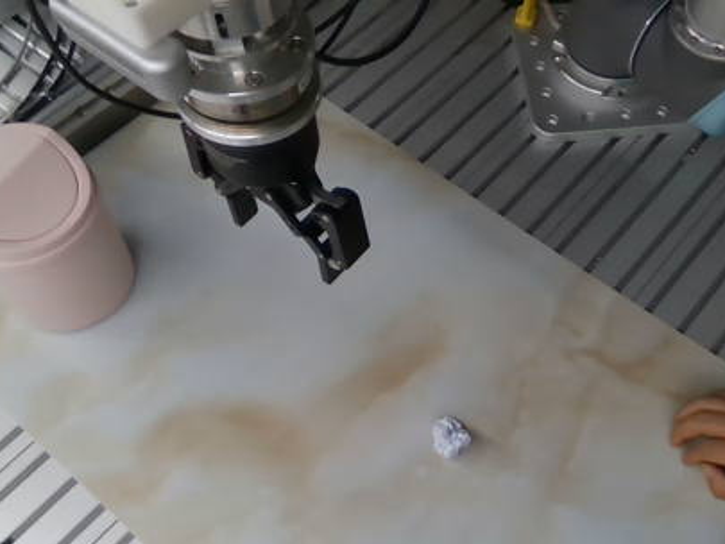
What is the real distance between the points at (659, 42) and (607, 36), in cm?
6.8
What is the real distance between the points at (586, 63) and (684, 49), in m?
0.166
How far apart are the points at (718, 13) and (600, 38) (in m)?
0.177
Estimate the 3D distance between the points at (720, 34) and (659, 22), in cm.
9.6
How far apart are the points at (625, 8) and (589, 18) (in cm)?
4.9
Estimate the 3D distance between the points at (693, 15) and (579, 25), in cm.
17.7
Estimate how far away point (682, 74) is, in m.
0.871
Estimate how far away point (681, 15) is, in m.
0.841
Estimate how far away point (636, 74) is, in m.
0.935
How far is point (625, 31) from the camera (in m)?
0.913
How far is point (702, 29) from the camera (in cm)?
81.8
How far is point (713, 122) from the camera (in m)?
0.882
